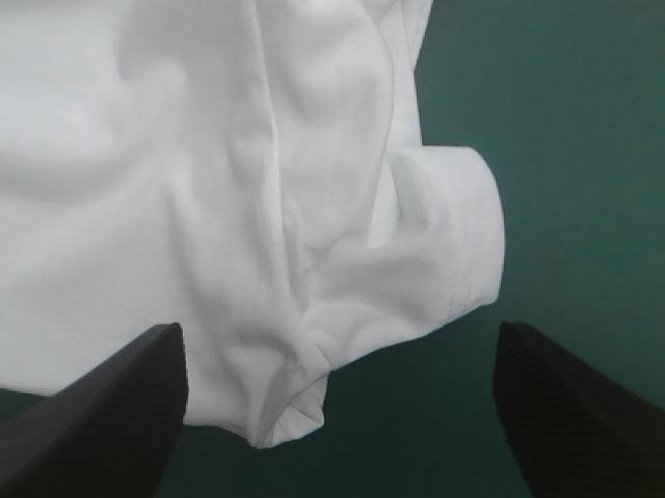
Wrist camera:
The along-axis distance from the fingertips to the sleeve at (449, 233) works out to 0.04 meters.
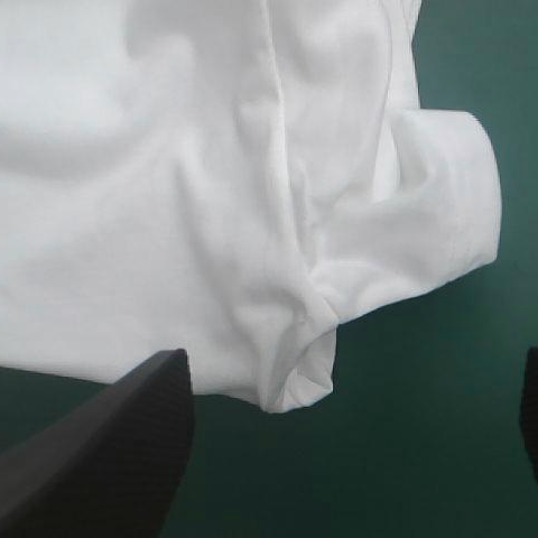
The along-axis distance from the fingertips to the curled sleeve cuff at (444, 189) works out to 0.07 meters.
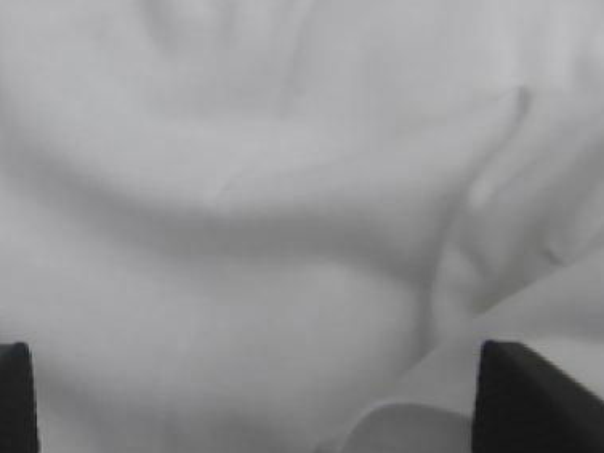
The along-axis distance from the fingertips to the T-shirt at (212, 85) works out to 0.10 meters.
